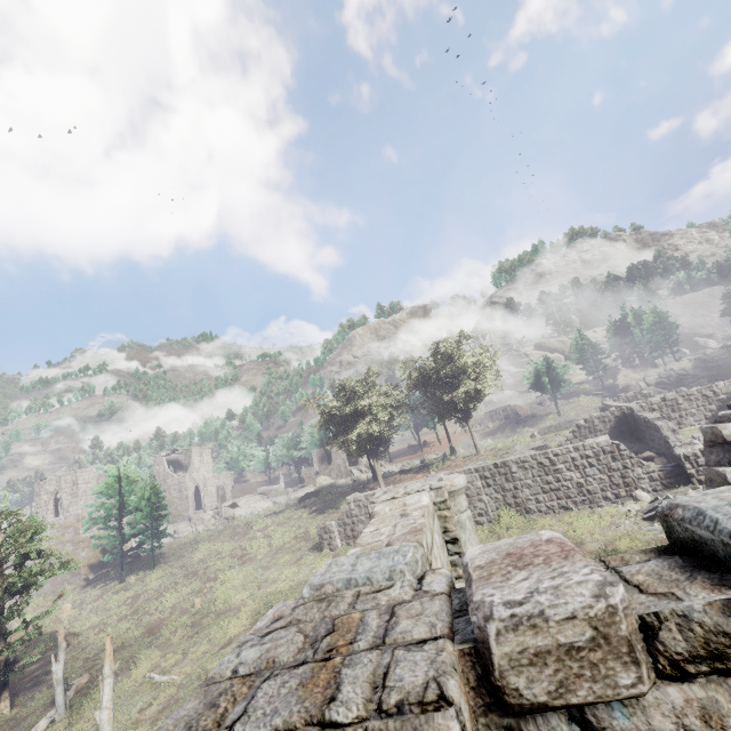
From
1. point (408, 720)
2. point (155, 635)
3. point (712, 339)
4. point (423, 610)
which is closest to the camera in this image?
point (408, 720)

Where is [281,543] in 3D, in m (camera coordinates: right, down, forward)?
(-6.31, 13.34, 27.45)

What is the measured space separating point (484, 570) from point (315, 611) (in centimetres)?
114

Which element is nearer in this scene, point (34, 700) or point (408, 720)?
point (408, 720)

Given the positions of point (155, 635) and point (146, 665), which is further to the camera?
point (155, 635)

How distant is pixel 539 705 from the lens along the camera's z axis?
1420mm

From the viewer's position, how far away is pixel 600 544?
14594 mm

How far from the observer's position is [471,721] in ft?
4.56

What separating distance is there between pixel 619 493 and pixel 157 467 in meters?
61.6

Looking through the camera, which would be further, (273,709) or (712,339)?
(712,339)

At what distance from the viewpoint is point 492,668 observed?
4.87ft

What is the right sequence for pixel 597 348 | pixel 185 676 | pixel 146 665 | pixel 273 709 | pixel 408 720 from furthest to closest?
pixel 597 348, pixel 146 665, pixel 185 676, pixel 273 709, pixel 408 720

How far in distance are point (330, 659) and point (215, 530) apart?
4456 cm

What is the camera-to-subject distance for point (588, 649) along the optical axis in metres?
1.42

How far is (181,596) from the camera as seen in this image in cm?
2409

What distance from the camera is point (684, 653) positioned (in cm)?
140

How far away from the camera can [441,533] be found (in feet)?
17.9

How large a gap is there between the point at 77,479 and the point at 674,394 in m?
53.6

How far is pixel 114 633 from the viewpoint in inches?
840

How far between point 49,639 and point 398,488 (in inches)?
1247

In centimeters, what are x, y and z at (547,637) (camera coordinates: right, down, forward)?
(72, 108, 145)

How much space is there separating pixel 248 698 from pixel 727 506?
2.36 m

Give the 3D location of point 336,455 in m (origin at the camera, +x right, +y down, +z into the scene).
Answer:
(-4.41, 13.56, 55.28)
